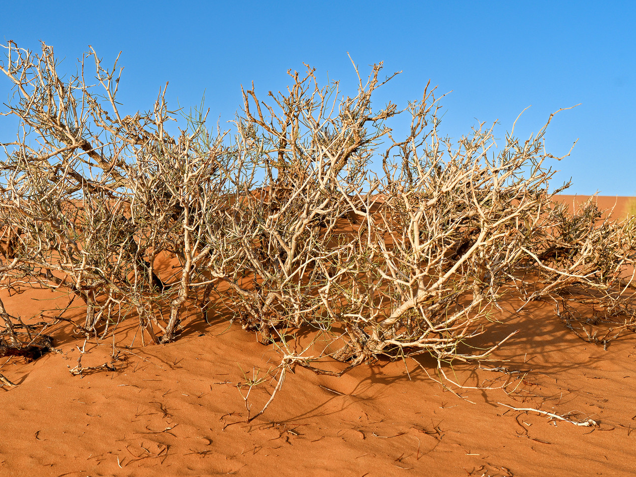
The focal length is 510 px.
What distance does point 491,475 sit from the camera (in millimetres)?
3159

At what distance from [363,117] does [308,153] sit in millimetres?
1264

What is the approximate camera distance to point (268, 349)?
502cm

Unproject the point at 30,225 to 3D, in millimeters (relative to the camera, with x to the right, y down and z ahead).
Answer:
(-3010, -139, 5010)

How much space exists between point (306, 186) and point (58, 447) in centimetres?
289

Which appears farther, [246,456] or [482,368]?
[482,368]

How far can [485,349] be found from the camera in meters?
5.13

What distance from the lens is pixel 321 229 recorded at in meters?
7.59

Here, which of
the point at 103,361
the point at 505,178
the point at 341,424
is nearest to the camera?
the point at 505,178

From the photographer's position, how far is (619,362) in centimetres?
571

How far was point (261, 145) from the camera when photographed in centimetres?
550

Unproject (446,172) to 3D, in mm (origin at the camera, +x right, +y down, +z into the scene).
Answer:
(939, -496, 3908)

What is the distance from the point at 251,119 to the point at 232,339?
241cm

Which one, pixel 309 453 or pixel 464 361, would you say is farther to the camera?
pixel 464 361

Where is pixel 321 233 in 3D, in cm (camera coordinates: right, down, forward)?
(4, -8, 769)

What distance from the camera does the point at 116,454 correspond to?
10.3 feet

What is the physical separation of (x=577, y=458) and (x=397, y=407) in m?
1.21

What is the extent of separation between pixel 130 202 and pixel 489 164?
143 inches

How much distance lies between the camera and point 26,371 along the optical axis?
15.1 feet

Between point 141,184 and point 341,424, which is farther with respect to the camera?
point 141,184

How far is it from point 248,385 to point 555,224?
5.13 m

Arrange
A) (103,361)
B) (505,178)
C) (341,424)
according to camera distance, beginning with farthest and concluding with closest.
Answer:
(103,361)
(341,424)
(505,178)

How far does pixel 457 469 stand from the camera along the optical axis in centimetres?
322
